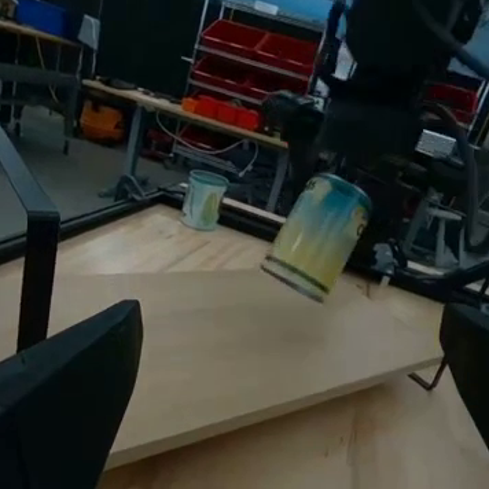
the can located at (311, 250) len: 10 centimetres
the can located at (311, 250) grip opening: 6 centimetres
